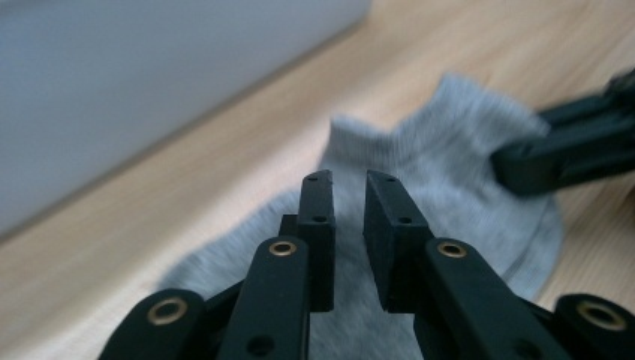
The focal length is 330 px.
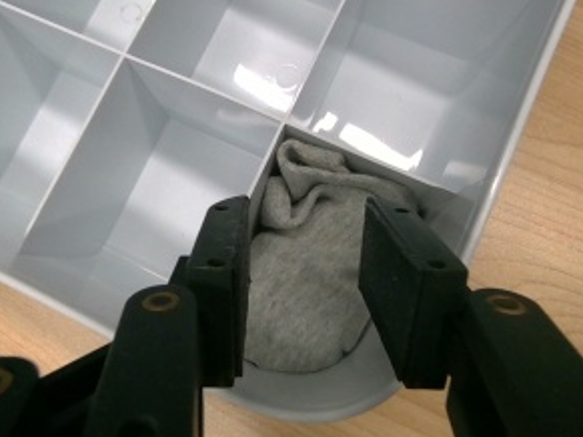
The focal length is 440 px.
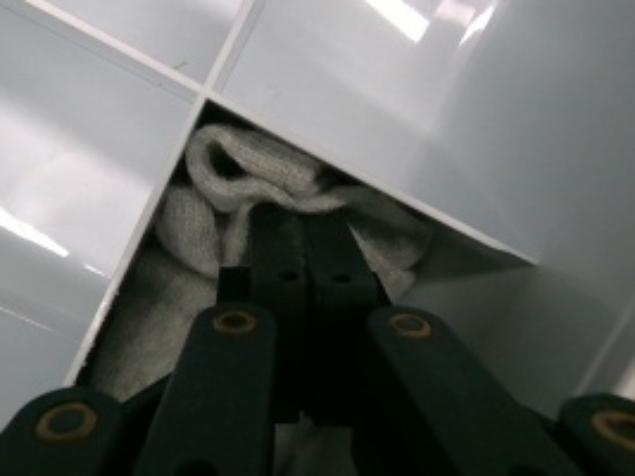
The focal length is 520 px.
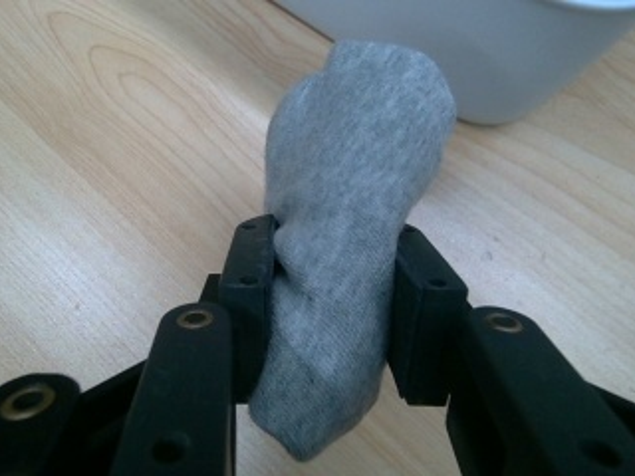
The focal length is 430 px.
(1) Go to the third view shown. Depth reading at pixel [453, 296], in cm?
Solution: Approx. 10.5 centimeters.
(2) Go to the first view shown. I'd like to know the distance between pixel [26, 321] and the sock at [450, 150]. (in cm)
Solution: Approx. 15.3 centimeters.
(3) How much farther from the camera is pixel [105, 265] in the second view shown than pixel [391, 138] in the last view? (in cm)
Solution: 9.4 centimeters.
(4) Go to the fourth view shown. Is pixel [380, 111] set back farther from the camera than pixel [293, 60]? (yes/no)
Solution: No.
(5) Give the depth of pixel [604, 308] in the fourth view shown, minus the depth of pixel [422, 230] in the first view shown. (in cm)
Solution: 11.4 centimeters.
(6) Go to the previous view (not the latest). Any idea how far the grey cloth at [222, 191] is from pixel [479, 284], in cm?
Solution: Approx. 5.0 centimeters.
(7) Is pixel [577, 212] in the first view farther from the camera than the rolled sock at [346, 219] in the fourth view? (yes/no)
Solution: Yes.
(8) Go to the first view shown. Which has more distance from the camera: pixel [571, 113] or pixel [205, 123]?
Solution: Pixel [205, 123].
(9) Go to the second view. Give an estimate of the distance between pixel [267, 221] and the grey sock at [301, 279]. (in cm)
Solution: Approx. 2.4 centimeters.
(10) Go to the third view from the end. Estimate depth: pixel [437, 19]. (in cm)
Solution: Approx. 18.3 centimeters.
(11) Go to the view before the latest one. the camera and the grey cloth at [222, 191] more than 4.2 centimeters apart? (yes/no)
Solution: Yes.
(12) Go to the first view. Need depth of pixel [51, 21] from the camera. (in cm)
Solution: Approx. 9.1 centimeters.
